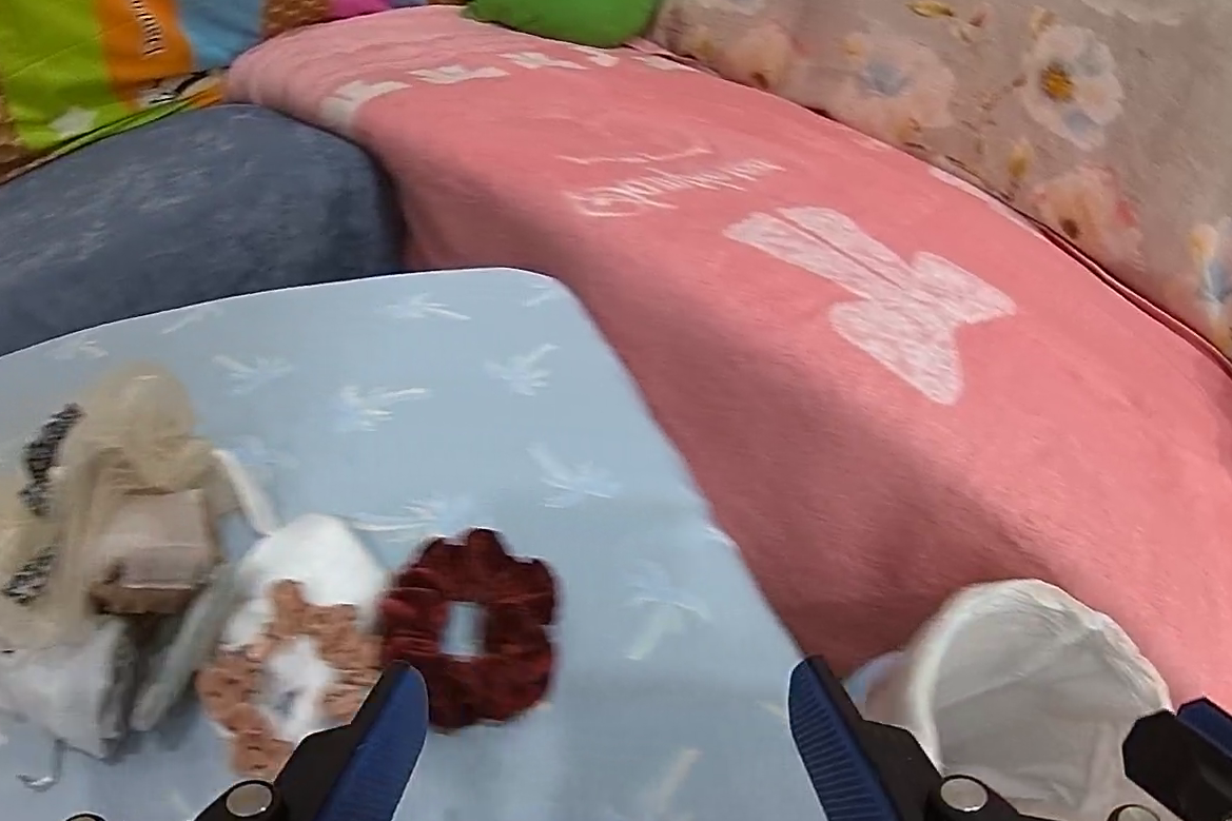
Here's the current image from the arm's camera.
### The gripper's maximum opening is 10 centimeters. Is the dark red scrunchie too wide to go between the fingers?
no

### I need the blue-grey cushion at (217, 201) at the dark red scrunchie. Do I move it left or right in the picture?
right

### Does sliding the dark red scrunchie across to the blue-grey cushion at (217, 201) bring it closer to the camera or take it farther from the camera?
farther

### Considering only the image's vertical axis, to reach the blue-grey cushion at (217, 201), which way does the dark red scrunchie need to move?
up

